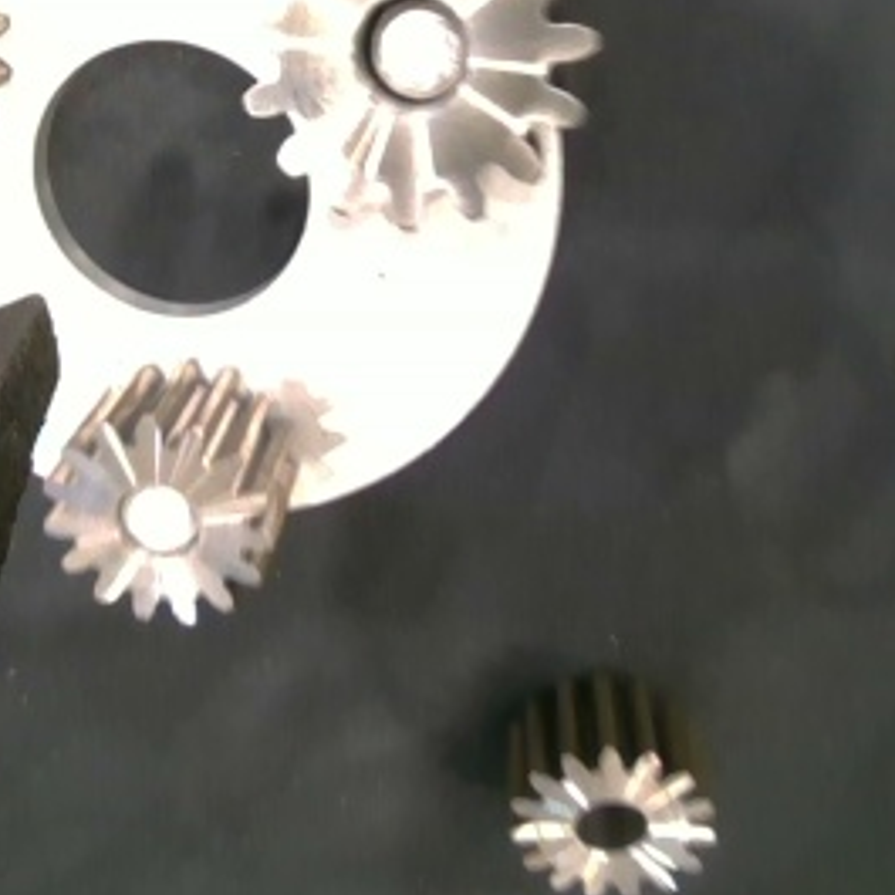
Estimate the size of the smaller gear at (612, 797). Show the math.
Real span ~ 4.5 cm
Opposite edges: (612, 673), (612, 889)
Apparent span = 889 - 673 = 216 px
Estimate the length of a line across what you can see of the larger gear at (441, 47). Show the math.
Real span ~ 3.7 cm
Opposite edges: (291, 5), (548, 77)
Apparent span = sqrt((548 - 291)**2 + (77 - 5)**2) = 267 px
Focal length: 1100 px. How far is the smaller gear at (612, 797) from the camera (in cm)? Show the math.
Distance from the camera = focal length * real span / apparent span = 1100 * 4.5 / 216 = 22.9 cm
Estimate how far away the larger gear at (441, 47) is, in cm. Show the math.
Distance from the camera = focal length * real span / apparent span = 1100 * 3.7 / 267 = 15.2 cm
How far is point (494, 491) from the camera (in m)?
0.225
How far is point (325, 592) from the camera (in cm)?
23.9
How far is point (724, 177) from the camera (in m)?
0.194
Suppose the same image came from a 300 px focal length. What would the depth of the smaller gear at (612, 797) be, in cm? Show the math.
Distance from the camera = focal length * real span / apparent span = 300 * 4.5 / 216 = 6.2 cm
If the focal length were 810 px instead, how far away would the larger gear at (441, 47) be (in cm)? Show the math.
Distance from the camera = focal length * real span / apparent span = 810 * 3.7 / 267 = 11.2 cm
